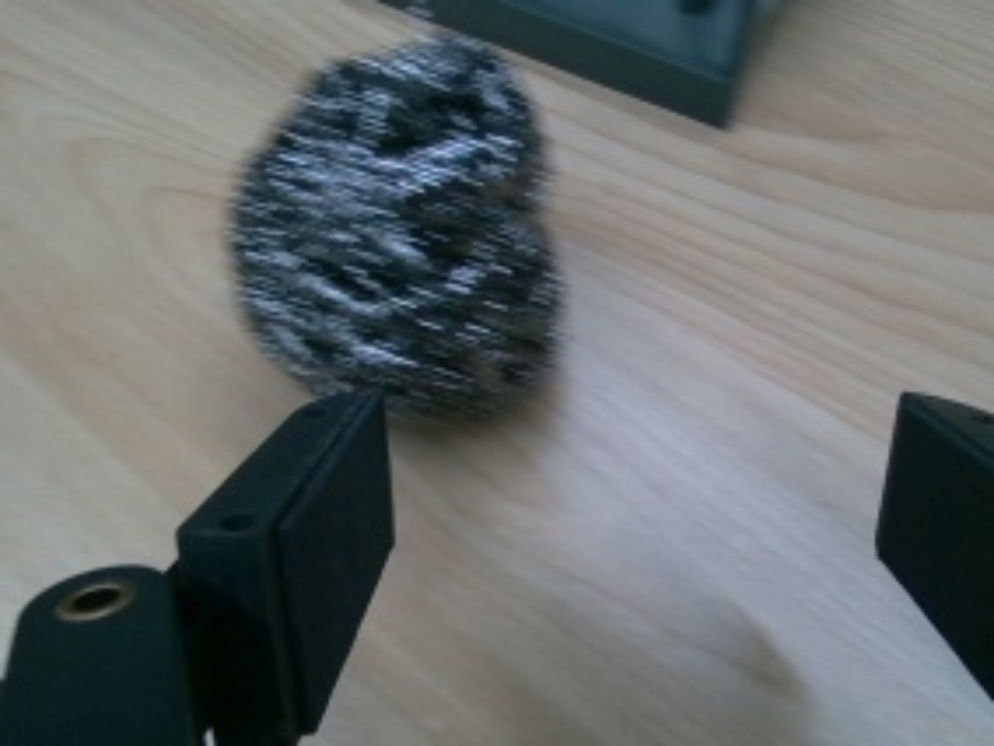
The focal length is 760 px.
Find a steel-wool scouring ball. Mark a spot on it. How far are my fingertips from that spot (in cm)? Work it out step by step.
Where the fingertips would meet: at (632, 457), depth ≈ 11.2 cm
Steel-wool scouring ball: at (390, 243), depth ≈ 11.4 cm
Ahead = object depth − fingertip depth = 11.4 − 11.2 = 0.2 cm
Right of the fingertips ≈ -3.6 cm
Down from the fingertips ≈ -3.2 cm
Distance = √(ahead² + right² + down²) = √(0.2² + (-3.6)² + (-3.2)²) = 4.8 cm
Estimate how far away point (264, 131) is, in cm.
19.1
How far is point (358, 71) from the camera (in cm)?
12.0
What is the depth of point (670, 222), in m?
0.174
